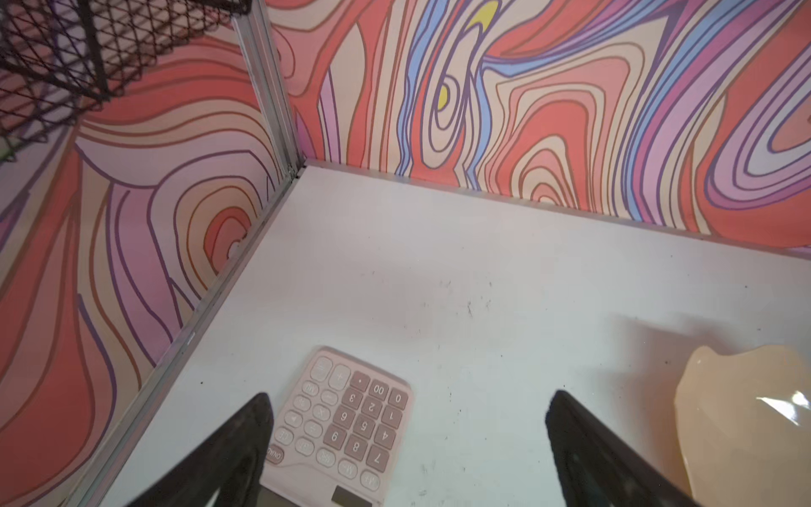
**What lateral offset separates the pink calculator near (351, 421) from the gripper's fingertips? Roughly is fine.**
The left/right displacement of the pink calculator near (351, 421) relative to the tool tip is 2 inches to the left.

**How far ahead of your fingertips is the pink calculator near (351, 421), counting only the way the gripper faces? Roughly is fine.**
Measured along the approach axis, the fingertips are short of the pink calculator near (351, 421) by 4 inches.

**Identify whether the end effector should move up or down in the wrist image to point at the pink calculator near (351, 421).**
Per the wrist feed, pointing the jaws at the pink calculator near (351, 421) needs a move down.

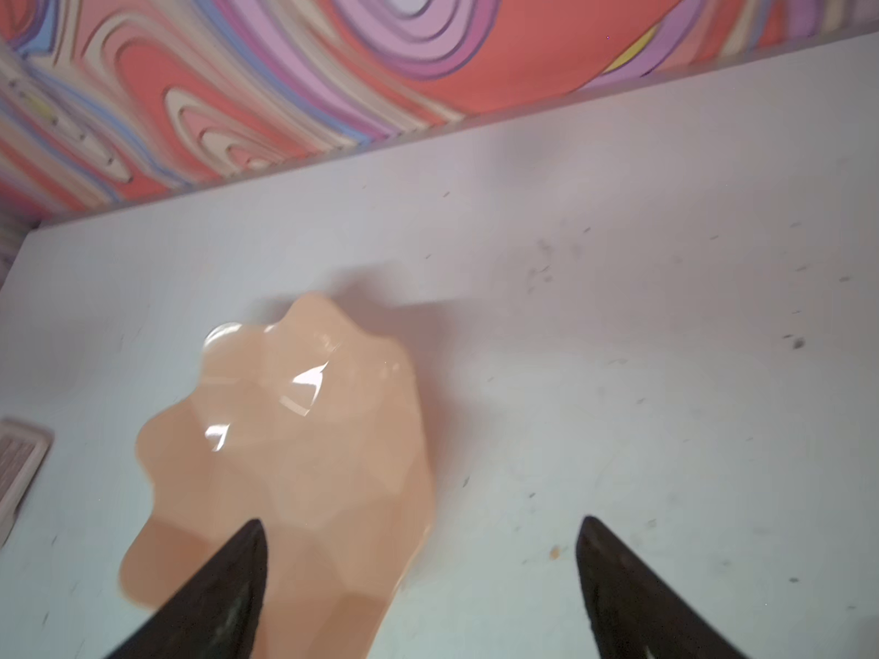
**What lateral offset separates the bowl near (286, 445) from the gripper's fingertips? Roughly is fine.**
The left/right displacement of the bowl near (286, 445) relative to the tool tip is 5 inches to the left.

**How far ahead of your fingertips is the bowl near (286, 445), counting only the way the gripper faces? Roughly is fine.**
Measured along the approach axis, the fingertips are short of the bowl near (286, 445) by 8 inches.

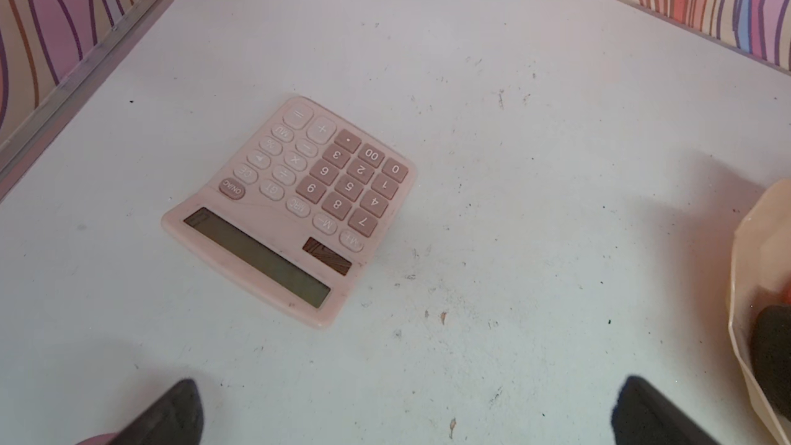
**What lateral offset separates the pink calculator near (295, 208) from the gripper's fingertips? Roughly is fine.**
The left/right displacement of the pink calculator near (295, 208) relative to the tool tip is 3 inches to the left.

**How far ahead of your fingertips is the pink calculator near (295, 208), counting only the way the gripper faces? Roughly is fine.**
Measured along the approach axis, the fingertips are short of the pink calculator near (295, 208) by 7 inches.

